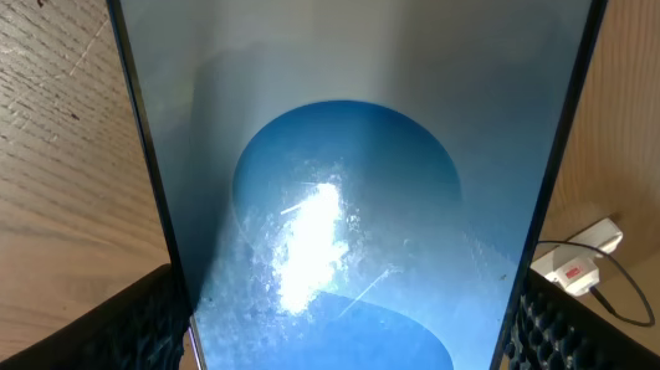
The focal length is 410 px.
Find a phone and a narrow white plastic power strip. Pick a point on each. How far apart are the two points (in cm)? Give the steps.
Phone: at (357, 54), depth ≈ 6.7 cm
Narrow white plastic power strip: at (567, 268), depth ≈ 51.9 cm
Difference across the image ≈ 32.8 cm
Depth difference = 51.9 - 6.7 = 45.2 cm
Total distance = √(difference across the image² + depth difference²) = √(32.8² + 45.2²) = 55.8 cm
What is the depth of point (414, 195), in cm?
7.7
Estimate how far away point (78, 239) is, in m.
0.218
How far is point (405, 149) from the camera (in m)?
0.073
